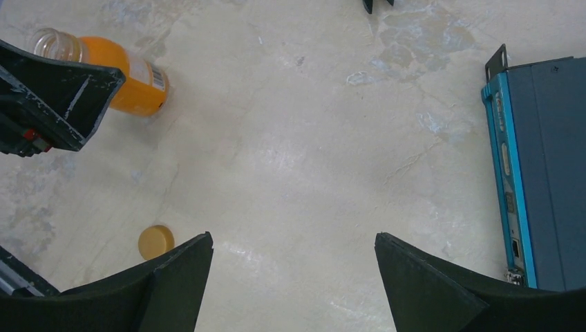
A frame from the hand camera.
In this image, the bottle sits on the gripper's left.
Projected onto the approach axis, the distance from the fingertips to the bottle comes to 202 mm.
